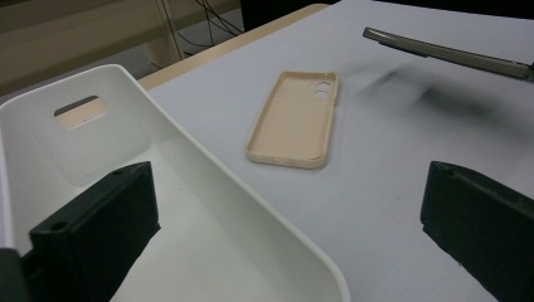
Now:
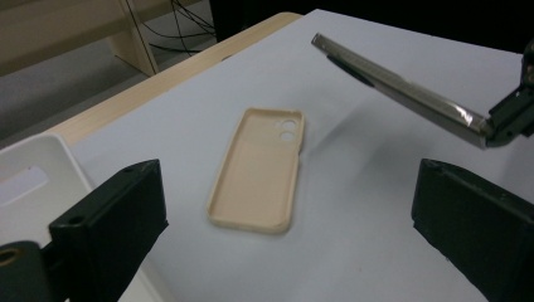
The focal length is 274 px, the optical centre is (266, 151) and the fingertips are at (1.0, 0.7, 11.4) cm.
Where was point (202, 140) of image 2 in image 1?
[238, 98]
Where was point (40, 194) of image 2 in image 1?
[99, 124]
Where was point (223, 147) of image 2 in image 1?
[259, 103]
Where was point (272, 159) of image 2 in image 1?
[307, 111]
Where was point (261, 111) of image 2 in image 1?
[296, 74]
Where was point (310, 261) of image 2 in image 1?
[347, 190]
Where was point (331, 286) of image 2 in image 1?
[369, 211]
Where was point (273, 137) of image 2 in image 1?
[308, 95]
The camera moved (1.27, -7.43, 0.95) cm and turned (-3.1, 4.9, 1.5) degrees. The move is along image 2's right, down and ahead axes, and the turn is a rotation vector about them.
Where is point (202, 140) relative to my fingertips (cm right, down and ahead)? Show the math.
In image 1: (238, 98)
Lens distortion: small
Without the rotation = (238, 98) rotated by (3.1, -4.9, -1.5) degrees = (212, 83)
Parallax in y = 83 - 140 = -57 px
Pixels from centre = 83 - 151 = -68 px
Depth = (focal length * move down - pixels from centre * move ahead) / parallax = (274 * (-7.43) - (-68) * 0.95) / (-57) = (-2035.82 - (-64.6)) / (-57) = -1971.22 / (-57) = 34.6 cm
Right of the camera = (x - centre x) * depth / focal length = (202 - 266) * 34.6 / 274 = -8.1 cm
Down from the camera = (y - centre y) * depth / focal length = (140 - 151) * 34.6 / 274 = -1.4 cm
From the fingertips = (right, down, depth) - fingertips = (-8.1, -1.4, 34.6) - (1.0, 0.7, 11.4) = (-9.1, -2.1, 23.2) cm
Is that point where the fingertips would close? no
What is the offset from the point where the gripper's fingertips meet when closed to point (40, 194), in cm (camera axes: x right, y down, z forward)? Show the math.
In image 1: (99, 124)
Lens distortion: small
Without the rotation = (99, 124) rotated by (3.1, -4.9, -1.5) degrees = (63, 112)
Parallax in y = 112 - 194 = -82 px
Pixels from centre = 112 - 151 = -39 px
Depth = (focal length * move down - pixels from centre * move ahead) / parallax = (274 * (-7.43) - (-39) * 0.95) / (-82) = (-2035.82 - (-37.05)) / (-82) = -1998.77 / (-82) = 24.4 cm
Right of the camera ≈ -20.4 cm
Down from the camera ≈ 3.9 cm
From the fingertips = (right, down, depth) - fingertips = (-20.4, 3.9, 24.4) - (1.0, 0.7, 11.4) = (-21.4, 3.2, 13.0) cm
Is that point where the fingertips would close? no
